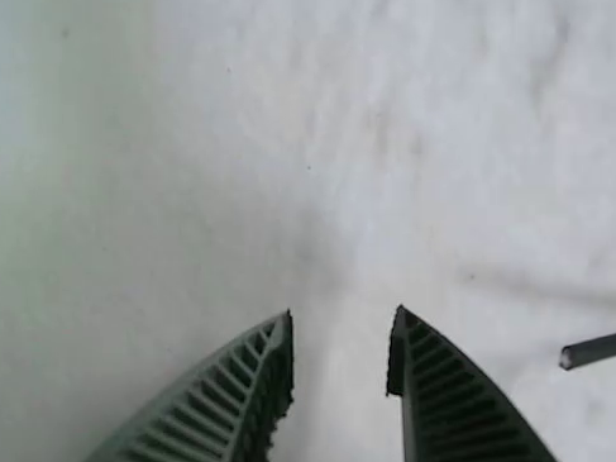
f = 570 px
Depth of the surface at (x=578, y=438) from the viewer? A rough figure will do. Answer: 14 cm
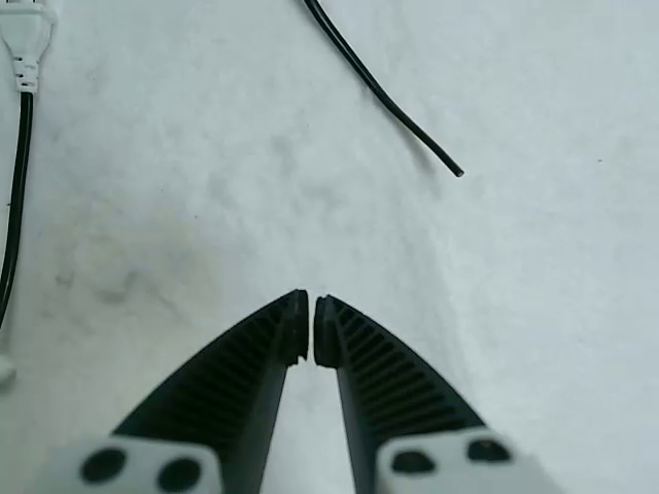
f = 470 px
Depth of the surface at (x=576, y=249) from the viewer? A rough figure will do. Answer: 21 cm
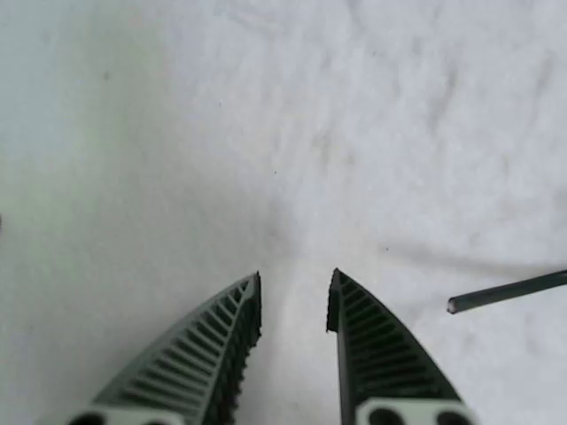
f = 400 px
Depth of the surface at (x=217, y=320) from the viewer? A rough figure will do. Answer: 10 cm
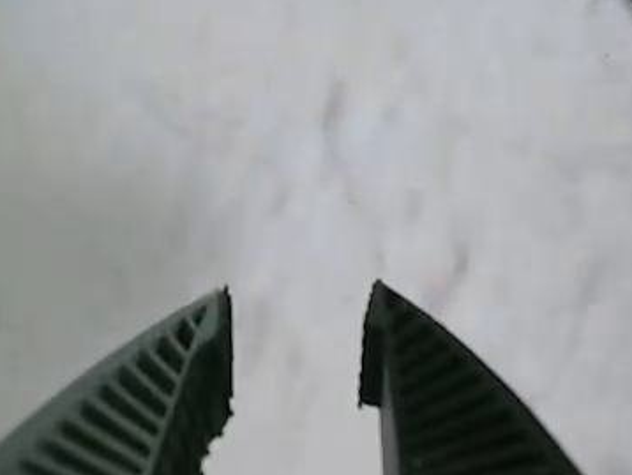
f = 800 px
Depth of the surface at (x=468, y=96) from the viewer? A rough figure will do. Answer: 19 cm
